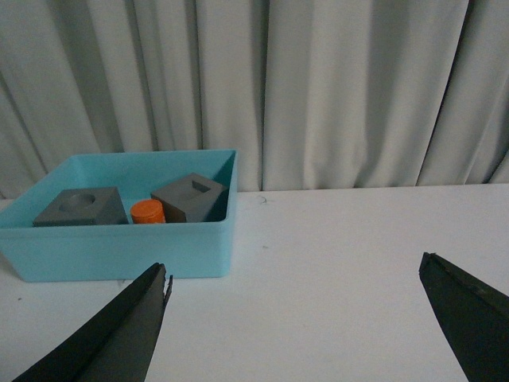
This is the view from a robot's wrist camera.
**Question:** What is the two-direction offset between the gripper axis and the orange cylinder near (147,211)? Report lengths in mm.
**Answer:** Left 163 millimeters / down 178 millimeters

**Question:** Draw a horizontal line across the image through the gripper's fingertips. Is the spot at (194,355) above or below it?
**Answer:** Below

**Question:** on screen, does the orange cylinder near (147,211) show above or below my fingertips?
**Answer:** Above

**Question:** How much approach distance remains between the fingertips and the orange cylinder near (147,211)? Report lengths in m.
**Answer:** 0.304 meters

